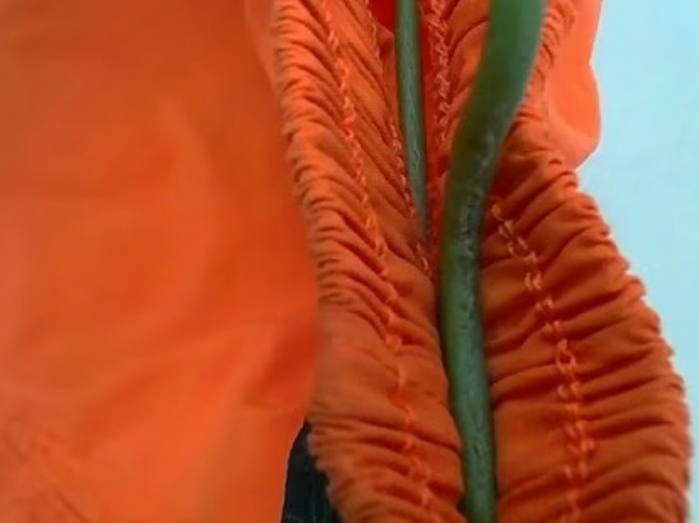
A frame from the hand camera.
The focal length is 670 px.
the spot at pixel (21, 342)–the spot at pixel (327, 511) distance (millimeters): 152
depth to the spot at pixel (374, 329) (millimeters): 72
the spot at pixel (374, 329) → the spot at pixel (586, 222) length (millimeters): 26
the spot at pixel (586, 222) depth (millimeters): 72
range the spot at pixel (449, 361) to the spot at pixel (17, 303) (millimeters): 162
